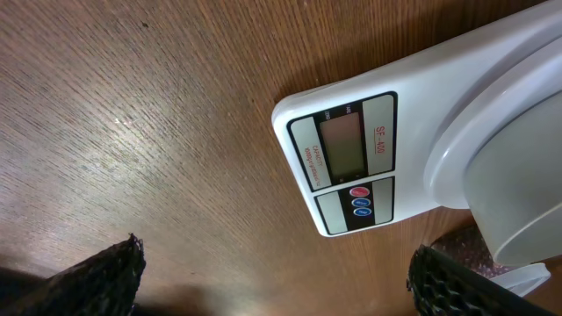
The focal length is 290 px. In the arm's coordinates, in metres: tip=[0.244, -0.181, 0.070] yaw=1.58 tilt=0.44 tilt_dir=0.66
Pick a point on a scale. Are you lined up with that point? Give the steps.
Scale: at (385, 132)
Where the gripper would land: (237, 113)
Gap right in the image ≈ 0.077 m
Gap up in the image ≈ -0.010 m
Image right, in the arm's axes = (cos(yaw), sin(yaw)) = (cos(1.58), sin(1.58)) = (-0.009, 1.000)
Image up, in the arm's axes = (-sin(yaw), cos(yaw)) = (-1.000, -0.009)
Move = gap right × image right + gap up × image up = 0.077 × (-0.009, 1.000) + (-0.010) × (-1.000, -0.009) = (0.009, 0.077) m
Goal = tip + move = (0.244, -0.181) + (0.009, 0.077) = (0.253, -0.104) m
Distance to move = √(0.009² + 0.077²) = 0.078 m
Lined up (within 0.02 m)? 0.078 ≥ 0.02, so no
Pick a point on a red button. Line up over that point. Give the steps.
Red button: at (360, 191)
Where the gripper would land: (237, 113)
Gap right in the image ≈ 0.076 m
Gap up in the image ≈ -0.068 m
Image right, in the arm's axes = (cos(yaw), sin(yaw)) = (cos(1.58), sin(1.58)) = (-0.009, 1.000)
Image up, in the arm's axes = (-sin(yaw), cos(yaw)) = (-1.000, -0.009)
Move = gap right × image right + gap up × image up = 0.076 × (-0.009, 1.000) + (-0.068) × (-1.000, -0.009) = (0.067, 0.077) m
Goal = tip + move = (0.244, -0.181) + (0.067, 0.077) = (0.311, -0.104) m
Distance to move = √(0.067² + 0.077²) = 0.102 m
Lined up before moving (within 0.02 m)? 0.102 ≥ 0.02, so no
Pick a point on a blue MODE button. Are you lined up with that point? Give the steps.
Blue MODE button: at (362, 211)
Where the gripper would land: (237, 113)
Gap right in the image ≈ 0.084 m
Gap up in the image ≈ -0.096 m
Image right, in the arm's axes = (cos(yaw), sin(yaw)) = (cos(1.58), sin(1.58)) = (-0.009, 1.000)
Image up, in the arm's axes = (-sin(yaw), cos(yaw)) = (-1.000, -0.009)
Move = gap right × image right + gap up × image up = 0.084 × (-0.009, 1.000) + (-0.096) × (-1.000, -0.009) = (0.095, 0.085) m
Goal = tip + move = (0.244, -0.181) + (0.095, 0.085) = (0.339, -0.096) m
Distance to move = √(0.095² + 0.085²) = 0.127 m
Lined up (within 0.02 m)? 0.127 ≥ 0.02, so no
